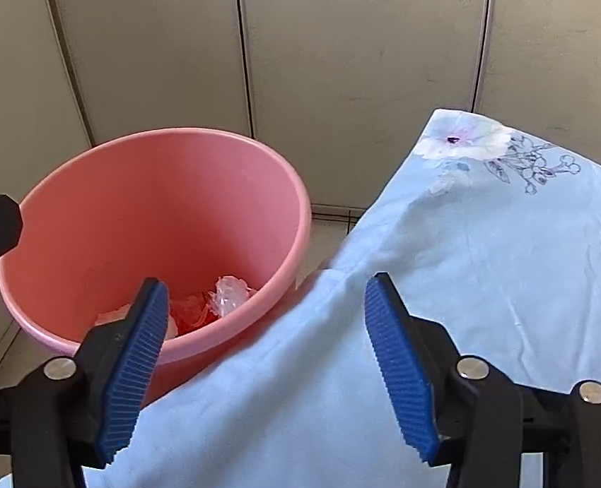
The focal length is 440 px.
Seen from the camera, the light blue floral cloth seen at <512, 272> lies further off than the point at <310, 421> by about 5.7 centimetres.
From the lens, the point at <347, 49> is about 64.8 centimetres away.
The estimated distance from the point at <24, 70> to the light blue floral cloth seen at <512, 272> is 79.2 centimetres.
